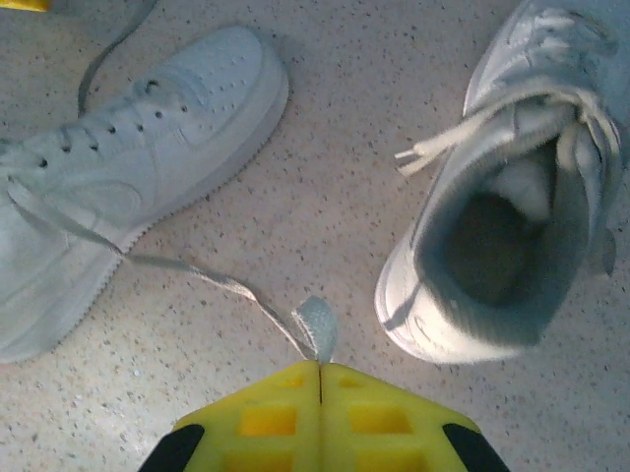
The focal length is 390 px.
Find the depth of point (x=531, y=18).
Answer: 22.5 centimeters, roughly.
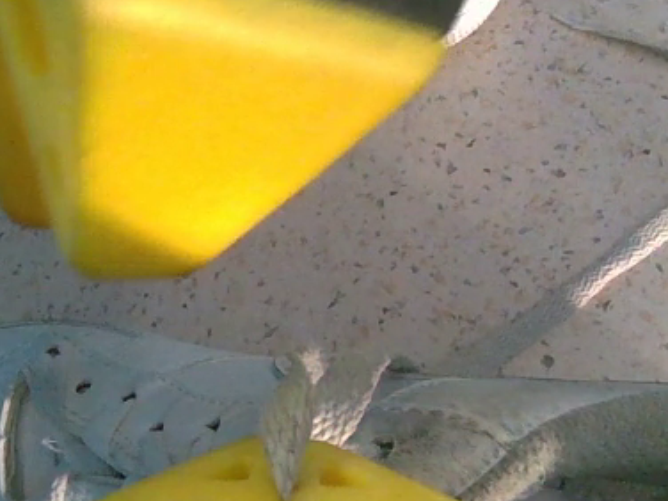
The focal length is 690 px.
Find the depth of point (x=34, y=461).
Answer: 14.8 centimeters, roughly.
